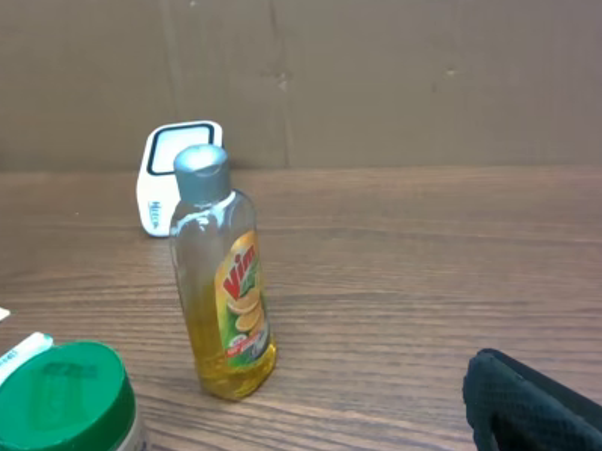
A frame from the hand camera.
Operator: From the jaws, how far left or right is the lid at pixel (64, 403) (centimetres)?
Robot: 8.0cm to the left
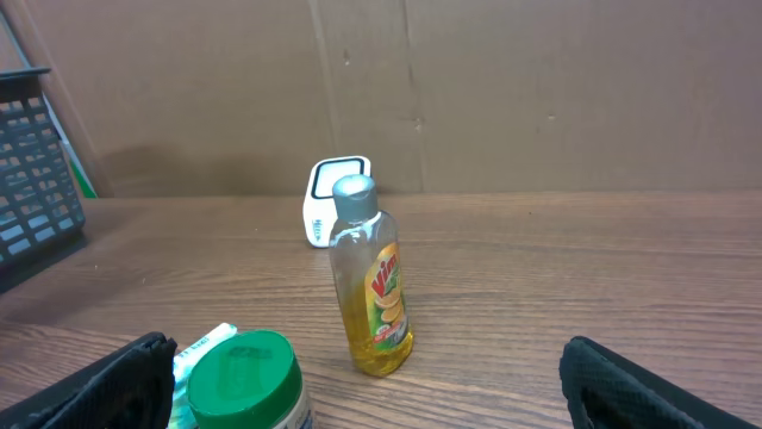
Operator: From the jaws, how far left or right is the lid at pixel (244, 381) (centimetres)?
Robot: 7.9cm to the left
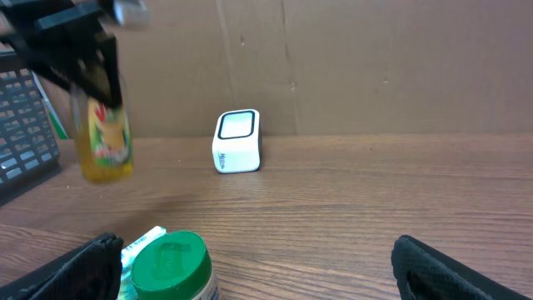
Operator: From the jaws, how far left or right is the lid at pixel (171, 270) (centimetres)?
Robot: 7.8cm to the left
